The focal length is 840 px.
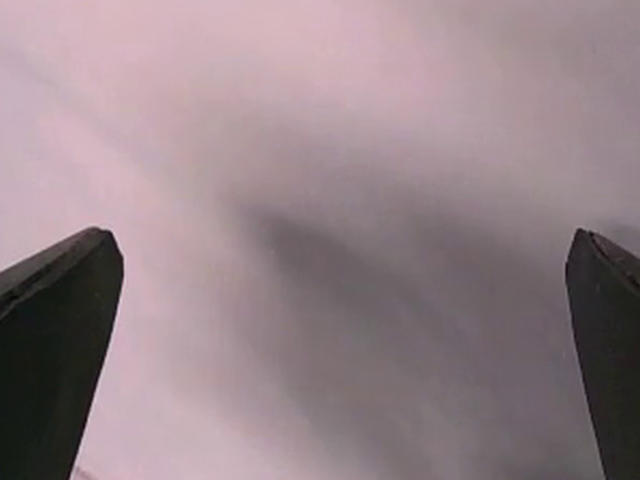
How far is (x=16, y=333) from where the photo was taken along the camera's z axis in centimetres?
11.3

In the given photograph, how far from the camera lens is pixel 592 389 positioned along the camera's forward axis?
0.138 meters

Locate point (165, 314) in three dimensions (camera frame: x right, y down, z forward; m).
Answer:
(-0.040, 0.019, 0.227)

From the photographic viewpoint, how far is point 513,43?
0.532 ft

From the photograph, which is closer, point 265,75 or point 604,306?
point 604,306

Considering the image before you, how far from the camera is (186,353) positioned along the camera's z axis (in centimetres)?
22.8

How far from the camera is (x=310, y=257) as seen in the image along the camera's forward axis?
0.657 ft

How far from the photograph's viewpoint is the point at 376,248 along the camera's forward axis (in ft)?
0.628

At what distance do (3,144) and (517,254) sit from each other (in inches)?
5.66

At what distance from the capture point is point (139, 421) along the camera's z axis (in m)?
0.244

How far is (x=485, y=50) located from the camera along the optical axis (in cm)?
16.5

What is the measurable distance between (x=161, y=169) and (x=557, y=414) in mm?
111

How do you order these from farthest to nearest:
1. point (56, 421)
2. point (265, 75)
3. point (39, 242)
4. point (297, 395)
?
point (39, 242) > point (297, 395) > point (265, 75) > point (56, 421)

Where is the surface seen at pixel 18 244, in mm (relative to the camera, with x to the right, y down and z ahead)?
(-85, 1, 243)

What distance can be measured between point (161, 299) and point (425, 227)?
7.9 cm

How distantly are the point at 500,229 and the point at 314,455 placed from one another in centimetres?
8.1

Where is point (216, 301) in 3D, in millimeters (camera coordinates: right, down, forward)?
(-26, 15, 218)

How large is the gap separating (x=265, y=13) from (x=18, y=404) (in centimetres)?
10.4

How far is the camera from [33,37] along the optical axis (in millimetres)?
217

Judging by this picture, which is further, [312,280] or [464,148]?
[312,280]

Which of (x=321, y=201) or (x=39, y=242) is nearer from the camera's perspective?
(x=321, y=201)

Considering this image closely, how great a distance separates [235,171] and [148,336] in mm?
58

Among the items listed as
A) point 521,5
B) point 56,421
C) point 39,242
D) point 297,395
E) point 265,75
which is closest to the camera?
point 56,421
